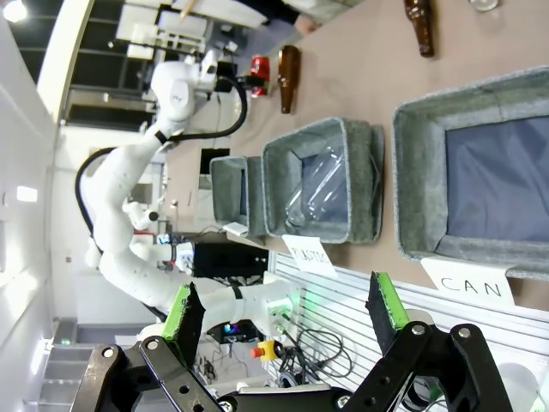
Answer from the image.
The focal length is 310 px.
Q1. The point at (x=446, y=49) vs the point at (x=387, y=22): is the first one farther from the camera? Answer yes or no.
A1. No.

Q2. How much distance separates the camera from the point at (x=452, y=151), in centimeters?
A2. About 42.2 centimeters.

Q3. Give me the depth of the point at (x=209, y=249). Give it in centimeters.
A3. About 194.7 centimeters.

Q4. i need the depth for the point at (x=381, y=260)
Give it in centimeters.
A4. About 55.4 centimeters.

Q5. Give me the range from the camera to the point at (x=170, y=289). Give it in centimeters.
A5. About 78.1 centimeters.

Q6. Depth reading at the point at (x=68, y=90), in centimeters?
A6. About 480.8 centimeters.

